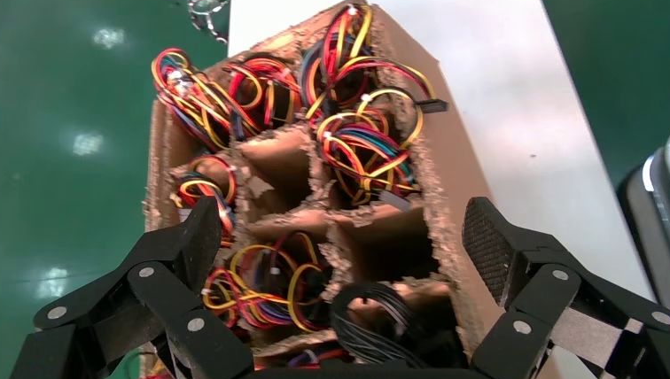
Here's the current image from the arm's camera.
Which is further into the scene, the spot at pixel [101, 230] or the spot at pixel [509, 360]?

The spot at pixel [101, 230].

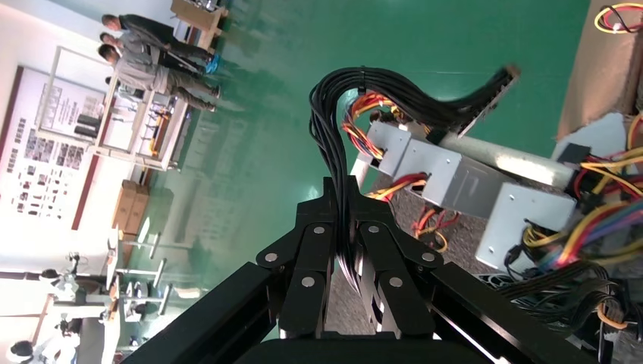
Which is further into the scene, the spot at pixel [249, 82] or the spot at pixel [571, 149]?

The spot at pixel [249, 82].

